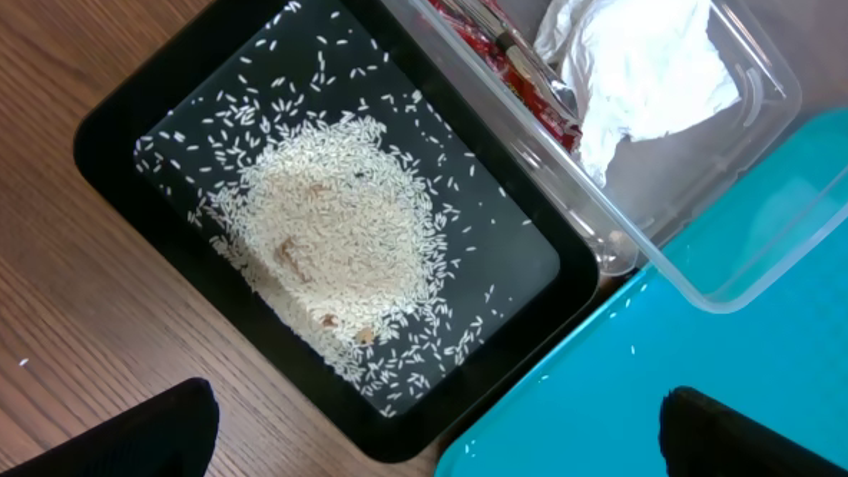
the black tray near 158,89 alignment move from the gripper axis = left by 6.6 inches and up by 1.3 inches
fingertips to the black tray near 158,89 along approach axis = 8.4 inches
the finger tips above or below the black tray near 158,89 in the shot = below
